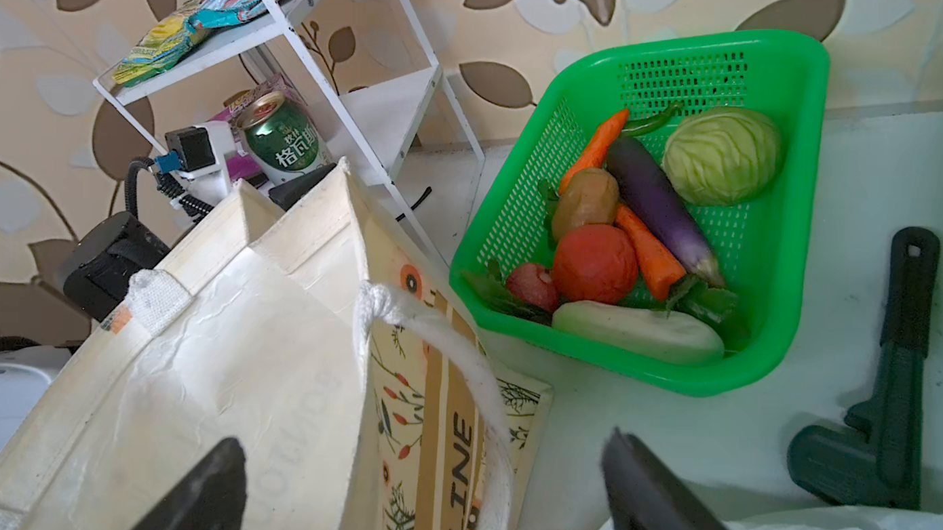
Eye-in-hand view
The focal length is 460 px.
Q1. what sideways move puts the gripper in line with the eggplant near column 648, row 195? Answer in a sentence.
A1. The horizontal offset in the image from the tool tip to the eggplant near column 648, row 195 is 0.226 m right.

Q2. So how far away from us is the green drink can in this picture? Answer in a sentence.
A2. The green drink can has a depth from the camera of 0.475 m.

Q3. For alignment with the tote, would you move the gripper left or right? Answer in a sentence.
A3. Horizontally, the tote is offset from the gripper to the left.

Q4. I need the distance between the fingertips and the pale green cabbage. Answer in a sentence.
A4. Measured from the fingertips, the pale green cabbage is 0.414 m away.

